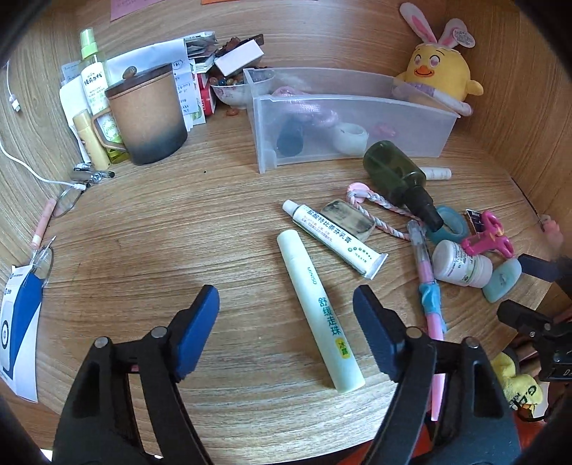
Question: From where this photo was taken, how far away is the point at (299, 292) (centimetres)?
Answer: 12.3cm

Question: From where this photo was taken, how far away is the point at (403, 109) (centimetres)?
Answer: 17.6cm

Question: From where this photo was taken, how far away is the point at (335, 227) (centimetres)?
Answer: 15.0cm

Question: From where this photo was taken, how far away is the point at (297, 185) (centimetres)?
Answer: 19.7cm

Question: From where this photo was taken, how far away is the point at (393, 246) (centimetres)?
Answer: 15.5cm

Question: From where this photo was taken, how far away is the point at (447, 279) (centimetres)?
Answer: 11.9cm

